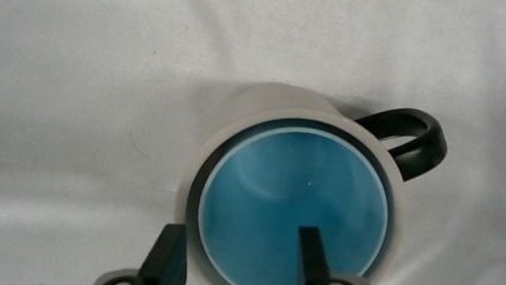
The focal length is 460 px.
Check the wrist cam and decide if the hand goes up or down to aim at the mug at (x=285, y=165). Move the hand up.
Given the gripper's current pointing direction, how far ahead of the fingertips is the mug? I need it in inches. Around 3.6 inches forward.
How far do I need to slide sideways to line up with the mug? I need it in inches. Looks like 0.7 inches to the right.
